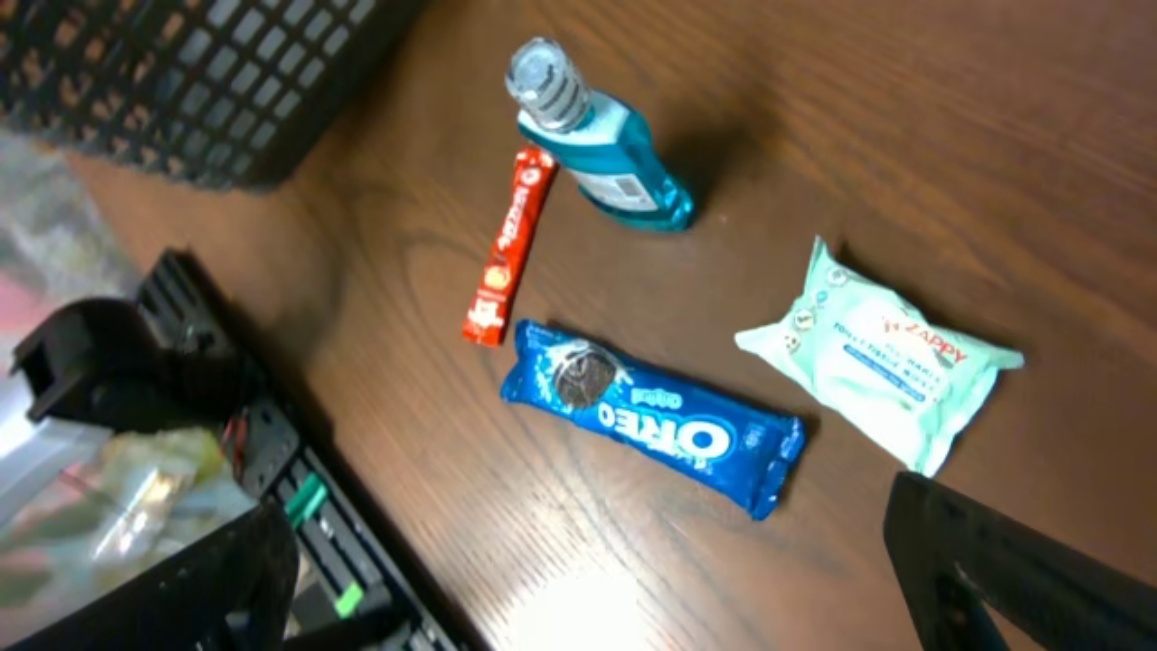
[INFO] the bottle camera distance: 28.4 cm.
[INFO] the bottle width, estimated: 4.8 cm.
